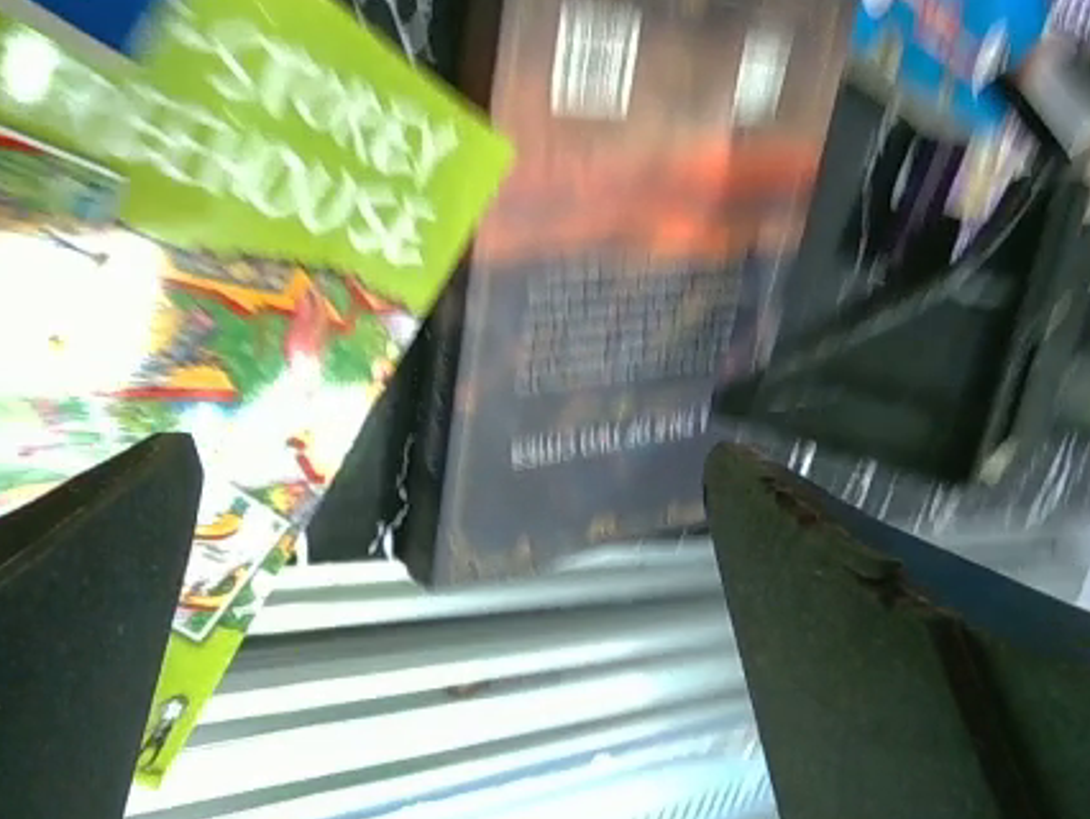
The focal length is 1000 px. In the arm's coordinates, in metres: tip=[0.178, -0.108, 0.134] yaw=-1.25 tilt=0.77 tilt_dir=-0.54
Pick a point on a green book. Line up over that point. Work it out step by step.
Green book: at (75, 262)
Going straight down, the gripper lands at: (182, 271)
Offset right in the image: about -0.022 m
Offset up in the image: about 0.006 m
Image right, in the arm's axes = (cos(yaw), sin(yaw)) = (cos(-1.25), sin(-1.25)) = (0.315, -0.949)
Image up, in the arm's axes = (-sin(yaw), cos(yaw)) = (0.949, 0.315)
Move = offset right * image right + offset up * image up = -0.022 * (0.315, -0.949) + 0.006 * (0.949, 0.315) = (-0.001, 0.023) m
New position = tip + move = (0.178, -0.108) + (-0.001, 0.023) = (0.177, -0.085) m
Distance to move = sqrt((-0.001)^2 + 0.023^2) = 0.023 m
Lined up already (within 0.02 m)? 0.023 >= 0.02, so no
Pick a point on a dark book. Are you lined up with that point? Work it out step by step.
Dark book: at (658, 75)
Going straight down, the gripper lands at: (182, 271)
Offset right in the image: about 0.156 m
Offset up in the image: about 0.031 m
Image right, in the arm's axes = (cos(yaw), sin(yaw)) = (cos(-1.25), sin(-1.25)) = (0.315, -0.949)
Image up, in the arm's axes = (-sin(yaw), cos(yaw)) = (0.949, 0.315)
Move = offset right * image right + offset up * image up = 0.156 * (0.315, -0.949) + 0.031 * (0.949, 0.315) = (0.079, -0.138) m
New position = tip + move = (0.178, -0.108) + (0.079, -0.138) = (0.257, -0.246) m
Distance to move = sqrt(0.079^2 + (-0.138)^2) = 0.159 m
Lined up (within 0.02 m)? 0.159 >= 0.02, so no
